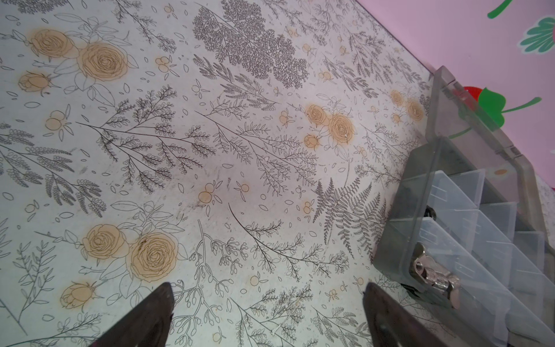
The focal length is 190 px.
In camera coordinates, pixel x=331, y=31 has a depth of 0.309 metres.
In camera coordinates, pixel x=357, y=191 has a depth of 0.265 metres.
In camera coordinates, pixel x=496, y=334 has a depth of 0.226 metres.
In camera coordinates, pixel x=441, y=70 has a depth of 0.371 metres.
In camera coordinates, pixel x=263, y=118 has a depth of 0.238 metres.
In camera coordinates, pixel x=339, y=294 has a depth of 0.228 metres.
